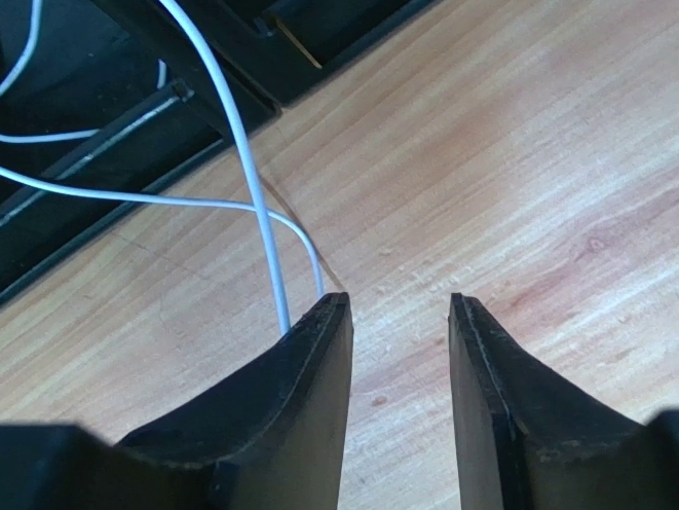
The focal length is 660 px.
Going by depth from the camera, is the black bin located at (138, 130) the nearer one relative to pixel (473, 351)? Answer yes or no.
no
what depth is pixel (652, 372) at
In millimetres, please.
209 millimetres
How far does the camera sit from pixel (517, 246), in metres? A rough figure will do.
0.21 metres
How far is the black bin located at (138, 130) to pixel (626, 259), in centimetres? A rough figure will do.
15 centimetres
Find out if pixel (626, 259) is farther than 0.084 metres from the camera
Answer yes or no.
yes
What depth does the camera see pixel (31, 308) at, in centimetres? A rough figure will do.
24 centimetres
